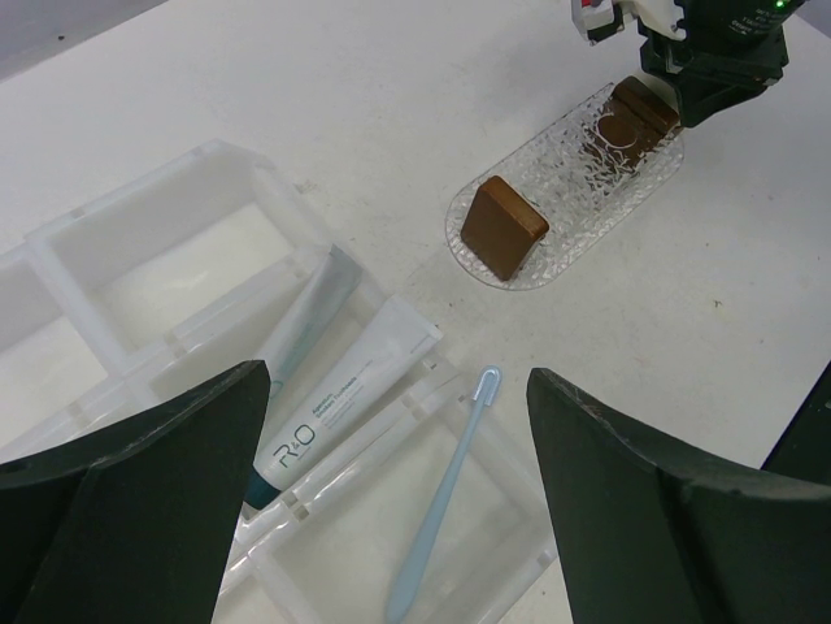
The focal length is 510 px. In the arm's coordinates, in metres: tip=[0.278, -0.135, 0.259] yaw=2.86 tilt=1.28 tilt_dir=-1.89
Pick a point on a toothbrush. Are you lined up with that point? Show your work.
Toothbrush: at (403, 597)
Spot straight below the gripper: (373, 453)
Error right in the picture ≈ 0.025 m
Error up in the picture ≈ -0.084 m
Picture right, in the arm's axes = (cos(yaw), sin(yaw)) = (cos(2.86), sin(2.86)) = (-0.961, 0.278)
Picture up, in the arm's axes = (-sin(yaw), cos(yaw)) = (-0.278, -0.961)
Move = error right × picture right + error up × picture up = 0.025 × (-0.961, 0.278) + (-0.084) × (-0.278, -0.961) = (-0.001, 0.088) m
New position = tip + move = (0.278, -0.135) + (-0.001, 0.088) = (0.277, -0.047) m
Length of the move = √((-0.001)² + 0.088²) = 0.088 m
Lined up (within 0.02 m)? 0.088 ≥ 0.02, so no
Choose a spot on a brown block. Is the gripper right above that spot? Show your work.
Brown block: at (503, 226)
Spot straight below the gripper: (373, 453)
Error right in the picture ≈ 0.091 m
Error up in the picture ≈ 0.171 m
Picture right, in the arm's axes = (cos(yaw), sin(yaw)) = (cos(2.86), sin(2.86)) = (-0.961, 0.278)
Picture up, in the arm's axes = (-sin(yaw), cos(yaw)) = (-0.278, -0.961)
Move = error right × picture right + error up × picture up = 0.091 × (-0.961, 0.278) + 0.171 × (-0.278, -0.961) = (-0.135, -0.139) m
New position = tip + move = (0.278, -0.135) + (-0.135, -0.139) = (0.143, -0.274) m
Length of the move = √((-0.135)² + (-0.139)²) = 0.194 m
Lined up (within 0.02 m)? 0.194 ≥ 0.02, so no
